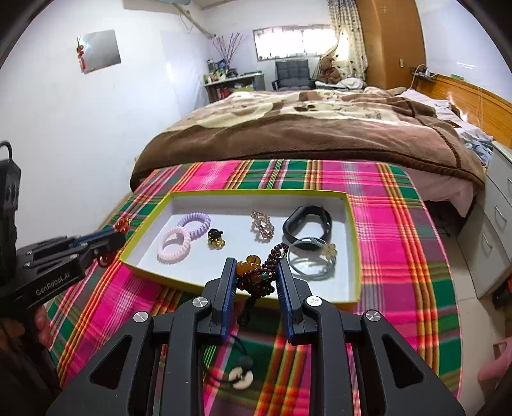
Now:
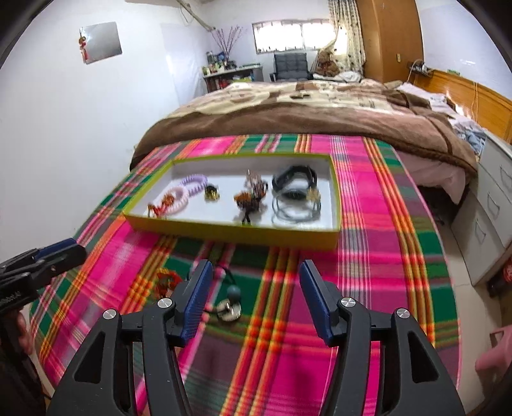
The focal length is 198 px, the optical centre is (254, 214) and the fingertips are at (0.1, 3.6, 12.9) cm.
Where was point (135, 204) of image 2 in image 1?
[133, 247]
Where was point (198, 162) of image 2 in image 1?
[200, 196]
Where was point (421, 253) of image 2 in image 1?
[435, 306]
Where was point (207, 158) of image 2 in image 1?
[209, 192]
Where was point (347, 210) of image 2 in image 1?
[364, 260]
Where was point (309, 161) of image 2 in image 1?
[323, 200]
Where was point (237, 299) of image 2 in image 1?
[249, 368]
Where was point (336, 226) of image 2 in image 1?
[354, 292]
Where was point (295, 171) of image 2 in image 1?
[308, 212]
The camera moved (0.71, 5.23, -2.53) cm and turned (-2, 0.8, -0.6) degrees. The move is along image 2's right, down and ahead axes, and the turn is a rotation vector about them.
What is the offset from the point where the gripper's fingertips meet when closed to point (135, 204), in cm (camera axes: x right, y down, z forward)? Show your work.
In image 1: (133, 247)
Lens distortion: too large to triangulate
Depth ~ 26.0 cm
Right of the camera ~ -18.1 cm
Down from the camera ~ -1.7 cm
From the fingertips = (right, down, depth) - fingertips = (-18.1, -1.7, 26.0) - (0.1, 3.6, 12.9) = (-18.2, -5.3, 13.1) cm
Is that point where the fingertips would close? no
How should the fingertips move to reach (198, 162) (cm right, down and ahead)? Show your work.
In image 1: (200, 196)
Lens distortion: too large to triangulate
Depth ~ 32.7 cm
Right of the camera ~ -9.7 cm
Down from the camera ~ -9.2 cm
From the fingertips = (right, down, depth) - fingertips = (-9.7, -9.2, 32.7) - (0.1, 3.6, 12.9) = (-9.8, -12.8, 19.8) cm
Is that point where the fingertips would close? no
